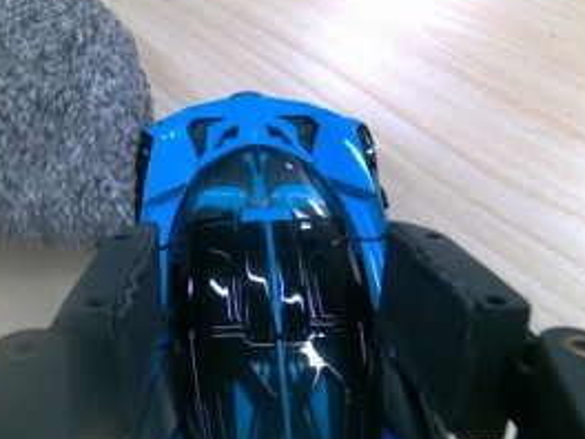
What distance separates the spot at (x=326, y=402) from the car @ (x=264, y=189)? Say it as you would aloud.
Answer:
fifty-seven millimetres
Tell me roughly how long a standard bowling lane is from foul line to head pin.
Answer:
about 18 metres (60 feet)
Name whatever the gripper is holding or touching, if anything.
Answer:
a blue and black toy car
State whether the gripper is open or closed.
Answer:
partly open, with an object between its fingers
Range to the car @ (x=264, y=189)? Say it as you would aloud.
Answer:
one hundred twenty-six millimetres
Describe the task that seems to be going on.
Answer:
picking up or placing a toy car
